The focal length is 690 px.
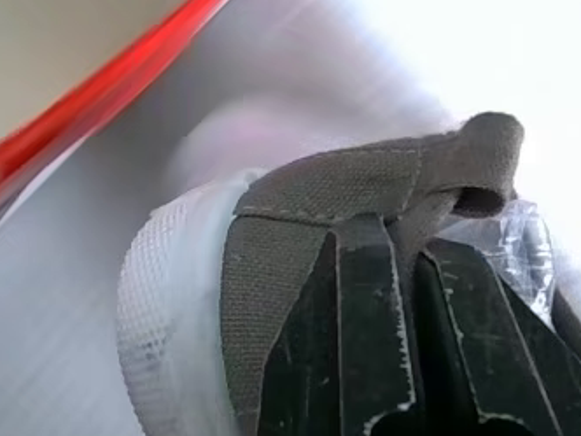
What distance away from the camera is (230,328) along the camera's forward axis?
0.372ft

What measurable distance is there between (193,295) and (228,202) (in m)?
0.021

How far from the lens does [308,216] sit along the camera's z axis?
0.396ft

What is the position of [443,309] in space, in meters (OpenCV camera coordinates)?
(0.016, 0.010, 0.073)

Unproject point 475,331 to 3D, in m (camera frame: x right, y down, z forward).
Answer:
(0.019, 0.012, 0.069)

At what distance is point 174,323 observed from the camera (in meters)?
0.117

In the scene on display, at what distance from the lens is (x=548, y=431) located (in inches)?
2.36

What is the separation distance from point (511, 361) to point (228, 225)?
6.9cm

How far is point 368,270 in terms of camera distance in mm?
77

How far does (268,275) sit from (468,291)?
0.152 feet

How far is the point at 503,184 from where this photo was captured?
0.376 feet

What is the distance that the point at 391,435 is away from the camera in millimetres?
61

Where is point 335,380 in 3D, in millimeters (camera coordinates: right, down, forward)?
(4, 15, 65)

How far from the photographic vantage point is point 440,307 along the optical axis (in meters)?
0.074

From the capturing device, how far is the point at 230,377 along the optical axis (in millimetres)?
112
